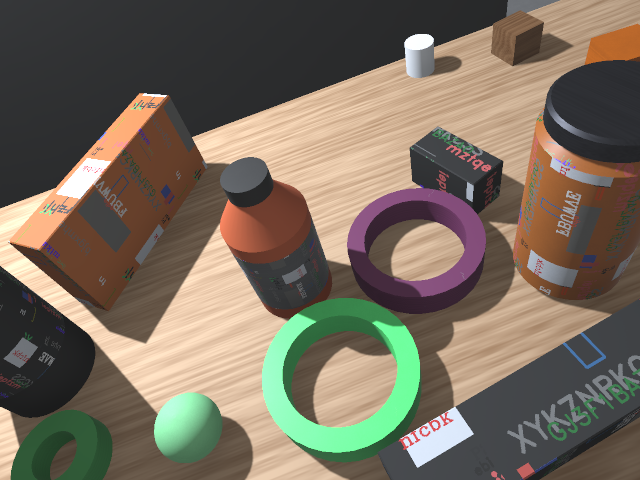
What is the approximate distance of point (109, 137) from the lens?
0.408 m

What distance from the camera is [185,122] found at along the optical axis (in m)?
0.824

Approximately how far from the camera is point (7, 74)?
68.6 centimetres

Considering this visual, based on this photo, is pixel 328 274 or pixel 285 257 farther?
pixel 328 274

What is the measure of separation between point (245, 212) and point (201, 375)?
140 millimetres

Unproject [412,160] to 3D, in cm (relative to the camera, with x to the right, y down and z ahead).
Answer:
(7.9, -6.8, 40.5)

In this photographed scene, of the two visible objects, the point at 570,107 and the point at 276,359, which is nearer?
the point at 570,107

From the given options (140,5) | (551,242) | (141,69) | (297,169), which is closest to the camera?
(551,242)

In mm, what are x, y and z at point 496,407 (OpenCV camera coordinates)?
(97, 92, 261)

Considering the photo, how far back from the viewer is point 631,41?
16.34 inches

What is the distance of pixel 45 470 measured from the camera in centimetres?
33.0

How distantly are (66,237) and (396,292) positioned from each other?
24.9 cm

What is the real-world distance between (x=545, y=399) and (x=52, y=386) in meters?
0.330

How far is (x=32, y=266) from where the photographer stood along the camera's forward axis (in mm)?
465

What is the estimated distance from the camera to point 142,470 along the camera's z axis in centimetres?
32.1

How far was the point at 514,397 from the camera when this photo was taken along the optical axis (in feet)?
0.860

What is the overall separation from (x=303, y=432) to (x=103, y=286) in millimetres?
218
